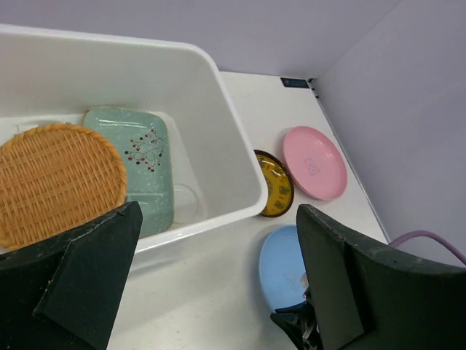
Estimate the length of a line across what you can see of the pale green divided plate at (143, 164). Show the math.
Real size ≈ 21.0 cm
Edges: (115, 108), (173, 221)
Size in the image = √((173 - 115)² + (221 - 108)²) = 127 px
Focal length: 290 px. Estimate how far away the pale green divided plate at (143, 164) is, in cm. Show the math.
Depth = focal length × real size / size in the image = 290 × 21.0 / 127 = 48.0 cm
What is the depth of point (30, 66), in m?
0.349
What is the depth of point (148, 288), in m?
0.423
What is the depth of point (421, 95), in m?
0.675
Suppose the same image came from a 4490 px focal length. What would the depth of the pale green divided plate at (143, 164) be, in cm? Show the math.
Depth = focal length × real size / size in the image = 4490 × 21.0 / 127 = 742.4 cm
